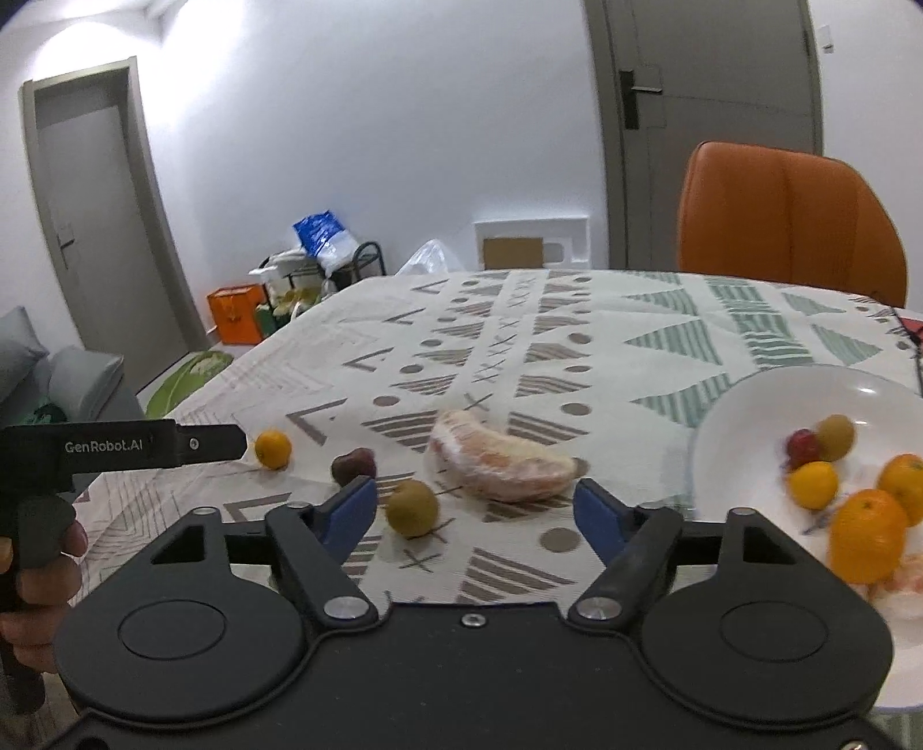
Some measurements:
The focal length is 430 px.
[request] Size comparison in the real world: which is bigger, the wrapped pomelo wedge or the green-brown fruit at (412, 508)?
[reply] The wrapped pomelo wedge.
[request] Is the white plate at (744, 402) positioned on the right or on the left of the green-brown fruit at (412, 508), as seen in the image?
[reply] Right.
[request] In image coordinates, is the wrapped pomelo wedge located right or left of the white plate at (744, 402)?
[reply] Left.
